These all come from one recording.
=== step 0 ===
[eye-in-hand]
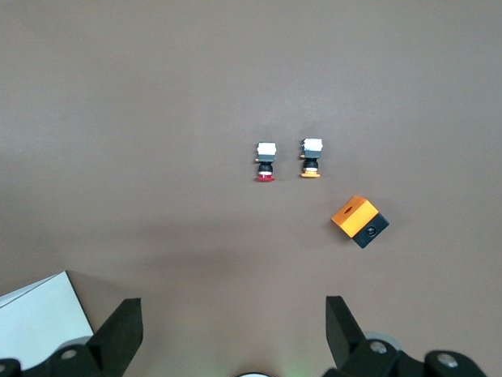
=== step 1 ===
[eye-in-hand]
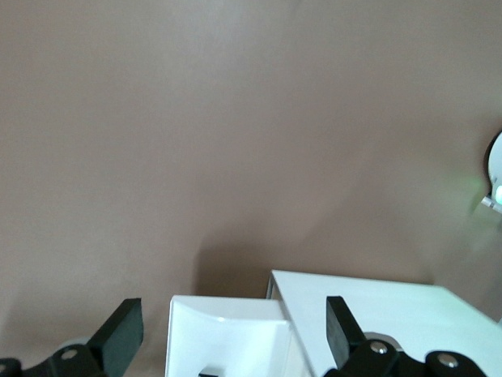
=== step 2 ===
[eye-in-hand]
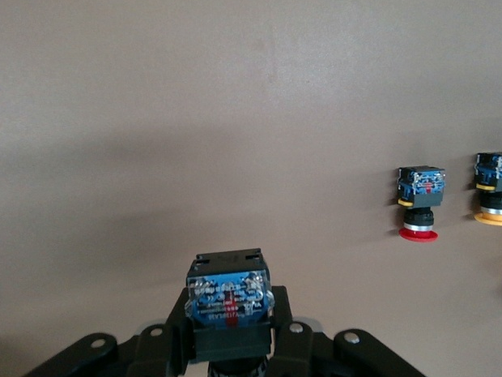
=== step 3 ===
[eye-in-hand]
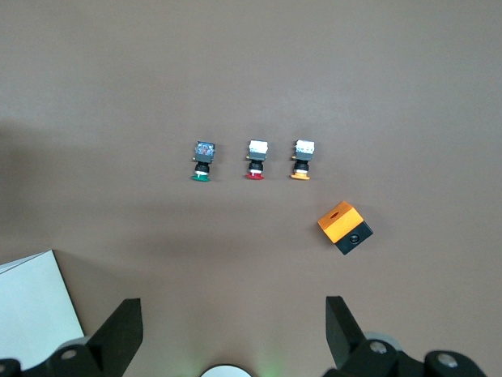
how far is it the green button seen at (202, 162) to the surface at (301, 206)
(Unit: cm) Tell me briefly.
~22.8 centimeters

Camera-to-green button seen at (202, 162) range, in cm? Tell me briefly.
64.2 centimeters, roughly.

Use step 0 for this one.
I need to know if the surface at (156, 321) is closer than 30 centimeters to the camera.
No.

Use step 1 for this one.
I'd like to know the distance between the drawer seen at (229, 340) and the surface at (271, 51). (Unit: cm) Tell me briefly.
Best guess: 45.8 centimeters.

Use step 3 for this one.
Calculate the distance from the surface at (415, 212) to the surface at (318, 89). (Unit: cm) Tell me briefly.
Approximately 32.8 centimeters.

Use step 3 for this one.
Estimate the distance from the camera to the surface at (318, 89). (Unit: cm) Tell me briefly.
Around 62.9 centimeters.

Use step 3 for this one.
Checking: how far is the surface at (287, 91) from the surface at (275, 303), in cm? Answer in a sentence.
They're about 45.6 centimeters apart.

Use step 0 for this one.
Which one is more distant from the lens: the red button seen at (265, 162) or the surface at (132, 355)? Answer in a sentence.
The red button seen at (265, 162) is the more distant one.

